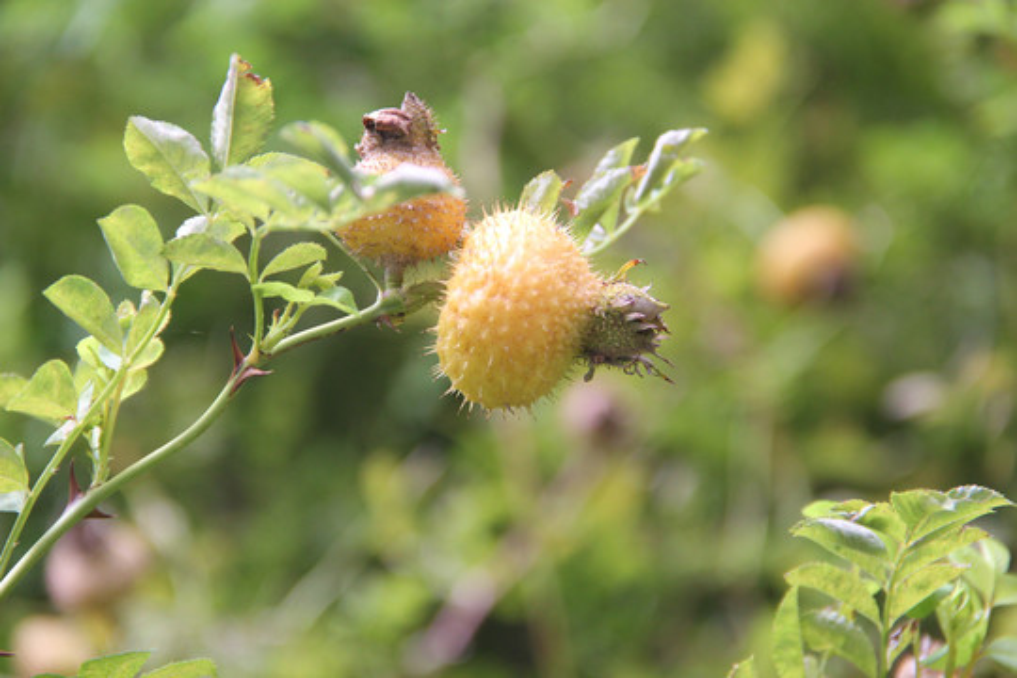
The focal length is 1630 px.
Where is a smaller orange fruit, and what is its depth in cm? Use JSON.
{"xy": [411, 215], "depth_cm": 28.8}
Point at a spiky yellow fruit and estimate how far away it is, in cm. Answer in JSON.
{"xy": [515, 309], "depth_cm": 29.0}
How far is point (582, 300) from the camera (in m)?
0.29
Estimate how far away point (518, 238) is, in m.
0.29
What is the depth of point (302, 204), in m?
0.25
